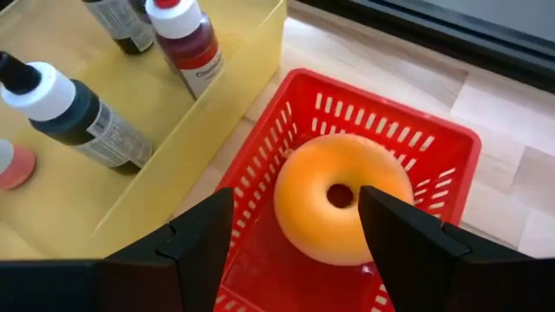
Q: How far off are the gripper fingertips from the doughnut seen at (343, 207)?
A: Around 78 millimetres
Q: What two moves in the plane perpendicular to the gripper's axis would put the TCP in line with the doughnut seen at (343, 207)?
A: Right 32 millimetres, then down 39 millimetres
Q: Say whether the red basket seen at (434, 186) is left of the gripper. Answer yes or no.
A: No
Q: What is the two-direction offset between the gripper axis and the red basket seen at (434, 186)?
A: Right 82 millimetres, then down 21 millimetres
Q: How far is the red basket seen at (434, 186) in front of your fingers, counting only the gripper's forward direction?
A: Around 52 millimetres
